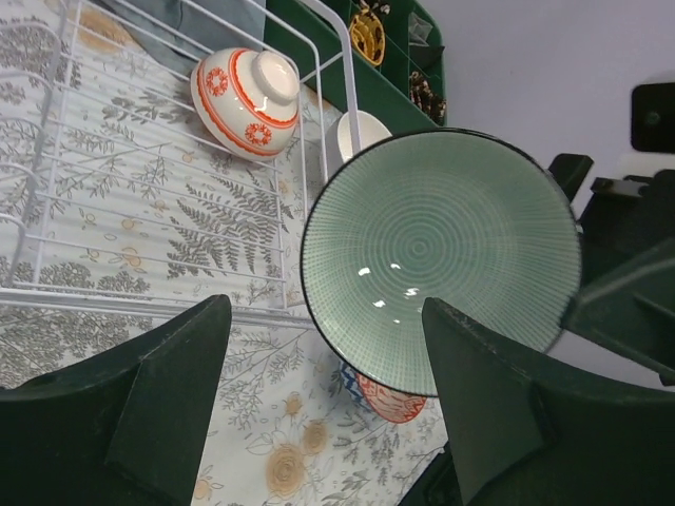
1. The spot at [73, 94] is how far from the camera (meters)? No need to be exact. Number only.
0.32
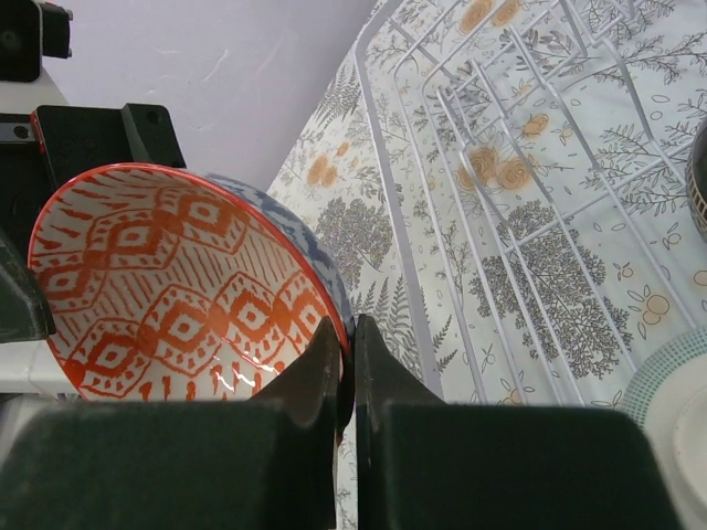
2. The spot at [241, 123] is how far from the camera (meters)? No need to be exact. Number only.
0.68
